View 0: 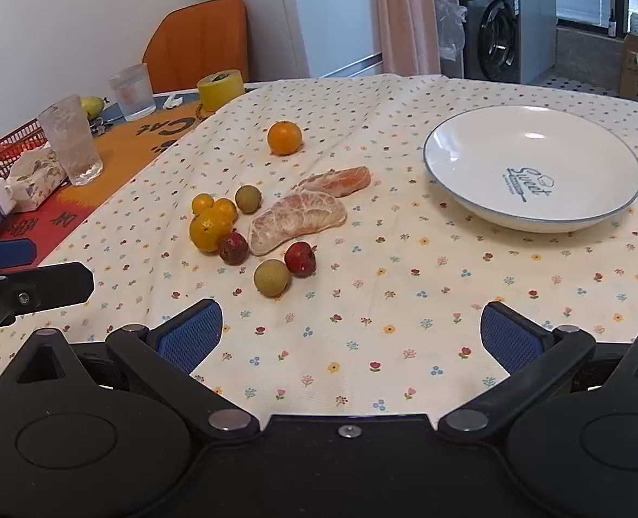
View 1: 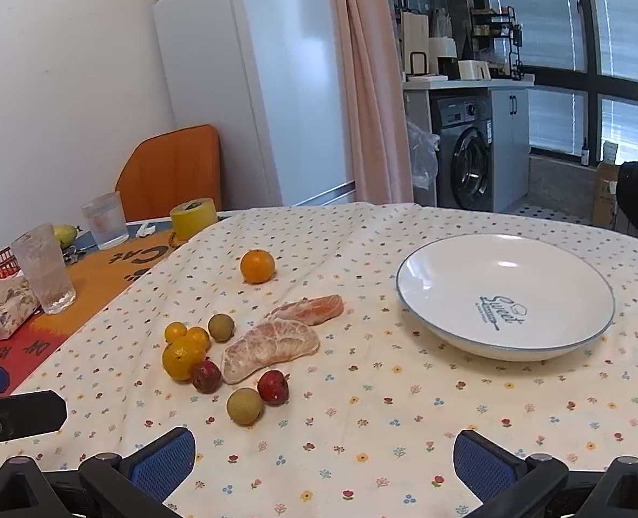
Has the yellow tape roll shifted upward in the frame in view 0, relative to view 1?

Yes

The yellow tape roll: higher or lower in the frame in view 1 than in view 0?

Lower

